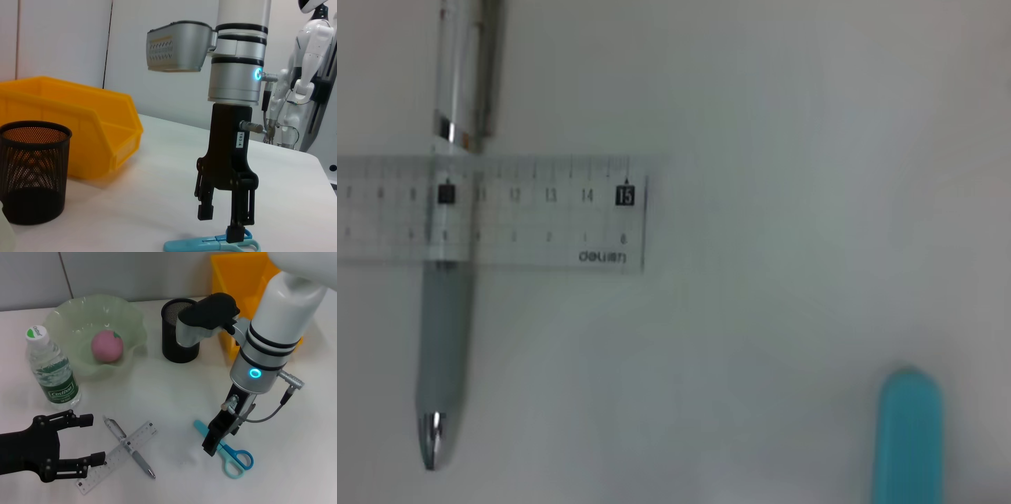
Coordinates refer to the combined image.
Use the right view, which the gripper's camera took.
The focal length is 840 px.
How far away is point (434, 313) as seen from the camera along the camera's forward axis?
222 mm

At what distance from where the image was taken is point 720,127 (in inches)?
8.57

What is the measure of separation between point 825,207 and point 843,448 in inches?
2.37

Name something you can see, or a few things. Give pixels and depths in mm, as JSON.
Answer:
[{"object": "ruler", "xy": [530, 217], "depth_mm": 212}, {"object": "pen", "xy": [452, 251], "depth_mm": 219}]

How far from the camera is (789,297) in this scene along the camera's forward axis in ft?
0.697

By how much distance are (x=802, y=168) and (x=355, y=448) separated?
0.144 m

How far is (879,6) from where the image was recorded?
0.211 m

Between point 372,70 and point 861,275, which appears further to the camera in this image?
point 372,70

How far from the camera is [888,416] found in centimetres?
20.3

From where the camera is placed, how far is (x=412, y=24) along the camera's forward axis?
235mm

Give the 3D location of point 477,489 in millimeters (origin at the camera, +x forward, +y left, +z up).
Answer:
(226, 53, -64)

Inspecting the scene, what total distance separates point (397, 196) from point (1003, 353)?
15.9cm

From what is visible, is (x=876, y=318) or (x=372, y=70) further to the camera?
(x=372, y=70)

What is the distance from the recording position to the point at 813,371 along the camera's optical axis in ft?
0.690

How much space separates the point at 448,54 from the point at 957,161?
0.439 ft

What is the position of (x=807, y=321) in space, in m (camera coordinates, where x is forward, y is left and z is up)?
(0.211, -0.034, -0.017)

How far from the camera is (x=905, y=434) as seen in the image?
0.201 m
